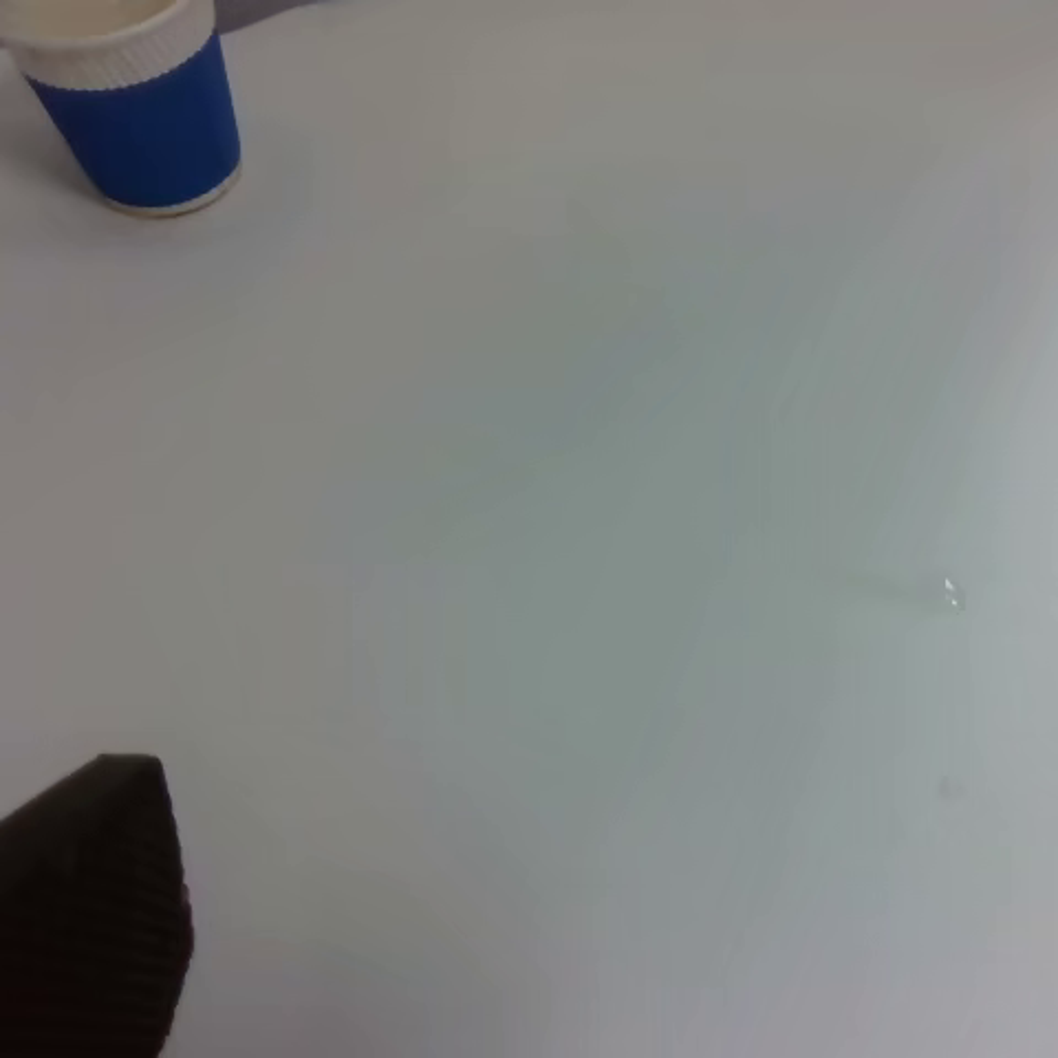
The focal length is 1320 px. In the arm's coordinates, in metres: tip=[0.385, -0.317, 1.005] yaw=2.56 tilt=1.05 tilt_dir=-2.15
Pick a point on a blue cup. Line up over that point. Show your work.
Blue cup: pixel (135, 100)
Spot straight below the gripper: below the image
Offset right in the image ≈ -0.200 m
Offset up in the image ≈ 0.358 m
Image right, in the arm's axes = (cos(yaw), sin(yaw)) = (cos(2.56), sin(2.56)) = (-0.836, 0.549)
Image up, in the arm's axes = (-sin(yaw), cos(yaw)) = (-0.549, -0.836)
Move = offset right · image right + offset up · image up = -0.200 · (-0.836, 0.549) + 0.358 · (-0.549, -0.836) = (-0.029, -0.409) m
Target = tip + move = (0.385, -0.317) + (-0.029, -0.409) = (0.356, -0.726) m
Length of the move = √((-0.029)² + (-0.409)²) = 0.410 m
Lined up before moving (within 0.02 m)? 0.410 ≥ 0.02, so no
